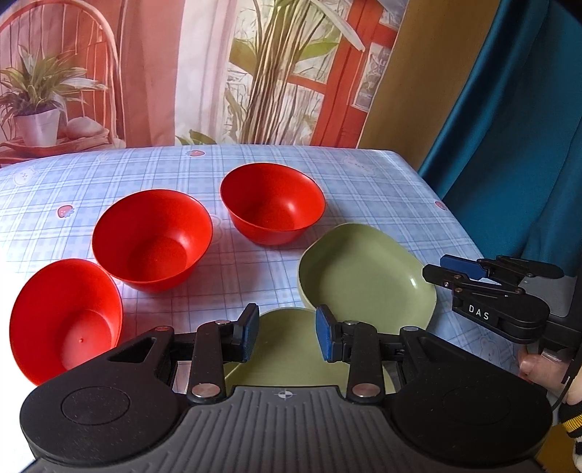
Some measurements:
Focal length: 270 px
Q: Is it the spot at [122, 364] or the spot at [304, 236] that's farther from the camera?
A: the spot at [304, 236]
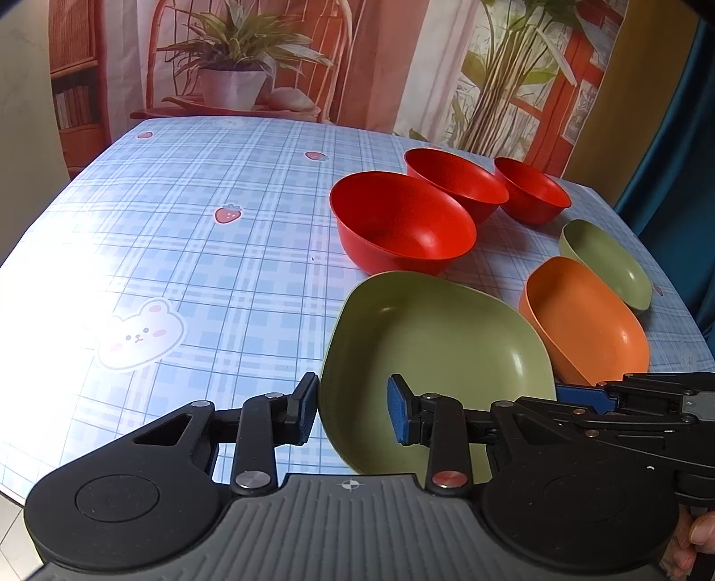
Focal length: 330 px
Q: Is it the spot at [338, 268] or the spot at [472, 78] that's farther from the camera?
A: the spot at [472, 78]
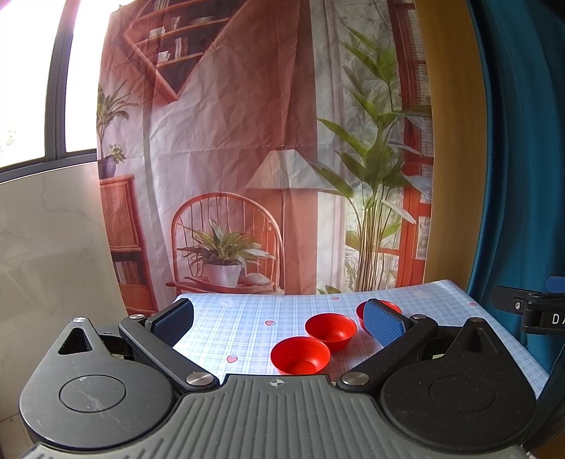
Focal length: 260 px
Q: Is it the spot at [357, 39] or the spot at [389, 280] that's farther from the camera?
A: the spot at [389, 280]
